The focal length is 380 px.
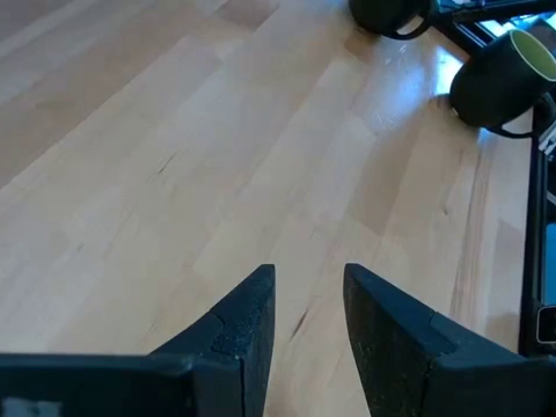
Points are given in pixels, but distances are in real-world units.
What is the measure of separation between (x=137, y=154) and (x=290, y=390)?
222 millimetres

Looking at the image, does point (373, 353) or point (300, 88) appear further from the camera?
point (300, 88)

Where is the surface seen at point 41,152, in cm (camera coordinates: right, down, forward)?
(-17.9, -4.2, 27.8)

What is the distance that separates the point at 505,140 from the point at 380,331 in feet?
1.952

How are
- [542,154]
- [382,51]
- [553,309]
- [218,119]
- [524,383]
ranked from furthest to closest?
[542,154], [382,51], [553,309], [218,119], [524,383]

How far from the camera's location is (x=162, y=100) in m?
0.342

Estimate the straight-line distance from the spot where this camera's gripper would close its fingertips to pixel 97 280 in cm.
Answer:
20.1

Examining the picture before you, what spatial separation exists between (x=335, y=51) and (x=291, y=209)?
0.820ft

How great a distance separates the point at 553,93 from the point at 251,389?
74.0cm

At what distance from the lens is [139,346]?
0.249m

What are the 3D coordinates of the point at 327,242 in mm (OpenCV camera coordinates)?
(45, 32, 349)

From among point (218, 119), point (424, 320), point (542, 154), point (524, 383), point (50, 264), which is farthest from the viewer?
point (542, 154)

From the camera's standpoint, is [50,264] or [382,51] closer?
[50,264]

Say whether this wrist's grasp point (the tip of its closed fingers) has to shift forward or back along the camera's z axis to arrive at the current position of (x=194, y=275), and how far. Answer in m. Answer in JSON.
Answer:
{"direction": "forward", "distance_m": 0.176}

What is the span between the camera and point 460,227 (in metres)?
0.435

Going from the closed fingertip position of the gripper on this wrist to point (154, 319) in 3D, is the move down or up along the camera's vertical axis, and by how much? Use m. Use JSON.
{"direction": "down", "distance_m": 0.057}

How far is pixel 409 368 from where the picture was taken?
0.065 metres

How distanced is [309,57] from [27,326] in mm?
394

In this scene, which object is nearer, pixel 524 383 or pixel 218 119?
pixel 524 383

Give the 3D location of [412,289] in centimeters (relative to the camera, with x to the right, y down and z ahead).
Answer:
(13.2, 7.9, 36.8)

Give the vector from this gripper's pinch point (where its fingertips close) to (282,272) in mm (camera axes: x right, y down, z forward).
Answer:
(-5, 34, 207)

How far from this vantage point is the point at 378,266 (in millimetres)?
361

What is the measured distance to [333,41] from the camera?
0.490 metres

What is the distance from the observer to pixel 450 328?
2.67 inches

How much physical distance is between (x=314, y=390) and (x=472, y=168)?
36.5 cm

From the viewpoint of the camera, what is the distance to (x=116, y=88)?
0.328 m

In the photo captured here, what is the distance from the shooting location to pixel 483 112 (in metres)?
0.505
